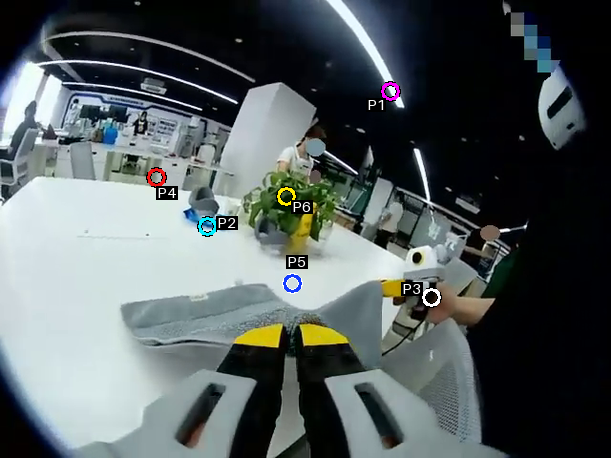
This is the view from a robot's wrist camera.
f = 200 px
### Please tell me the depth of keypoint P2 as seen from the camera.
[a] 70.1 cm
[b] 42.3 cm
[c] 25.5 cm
[a]

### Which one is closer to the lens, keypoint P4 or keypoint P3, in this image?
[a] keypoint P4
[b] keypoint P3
[b]

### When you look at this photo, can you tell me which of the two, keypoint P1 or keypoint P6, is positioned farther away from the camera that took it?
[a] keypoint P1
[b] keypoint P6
[a]

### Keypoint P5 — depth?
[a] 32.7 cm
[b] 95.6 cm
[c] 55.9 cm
[c]

